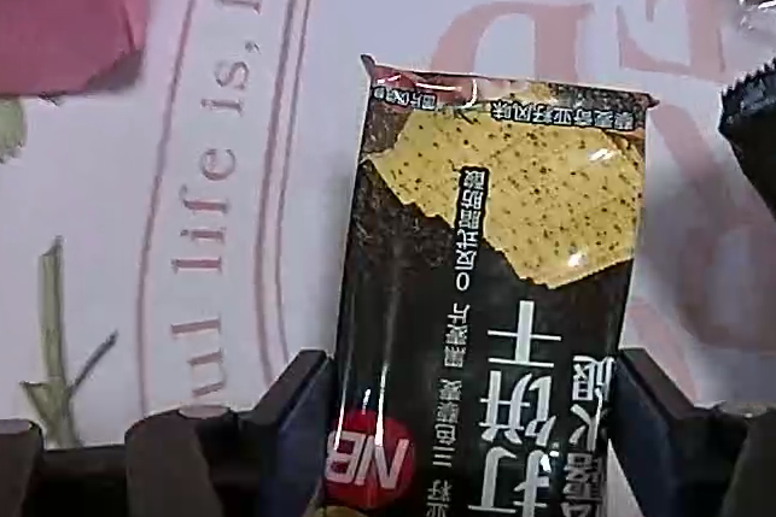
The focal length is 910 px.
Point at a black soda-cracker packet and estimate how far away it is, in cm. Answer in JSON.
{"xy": [496, 197], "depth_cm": 15.3}
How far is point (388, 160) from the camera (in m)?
0.155
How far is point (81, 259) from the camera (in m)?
0.219
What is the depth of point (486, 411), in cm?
14.1
